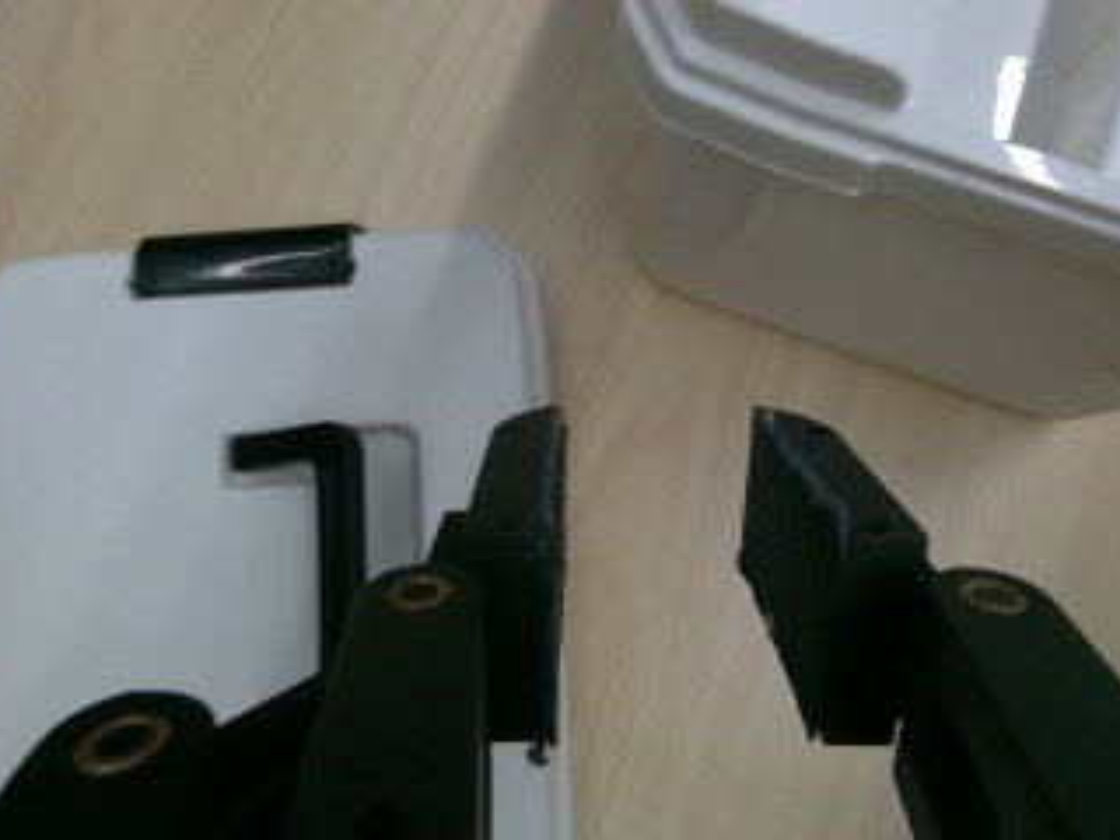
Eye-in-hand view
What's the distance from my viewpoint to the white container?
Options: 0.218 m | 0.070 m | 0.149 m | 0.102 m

0.149 m

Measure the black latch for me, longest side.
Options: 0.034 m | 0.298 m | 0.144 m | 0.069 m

0.069 m

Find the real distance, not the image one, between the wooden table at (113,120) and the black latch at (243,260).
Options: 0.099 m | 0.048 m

0.099 m

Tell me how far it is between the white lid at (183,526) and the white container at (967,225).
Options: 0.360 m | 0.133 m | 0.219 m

0.219 m

